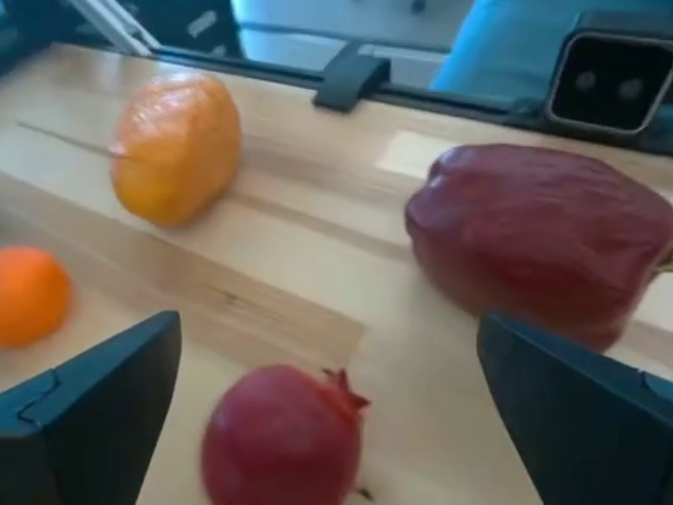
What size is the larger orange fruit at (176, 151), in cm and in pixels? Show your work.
Physical size ≈ 7.5 cm
Edges: (176, 75), (176, 225)
Size in pixels = 225 - 75 = 150 px
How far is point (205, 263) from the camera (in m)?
0.218
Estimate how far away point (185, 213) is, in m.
0.224
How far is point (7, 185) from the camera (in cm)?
28.4
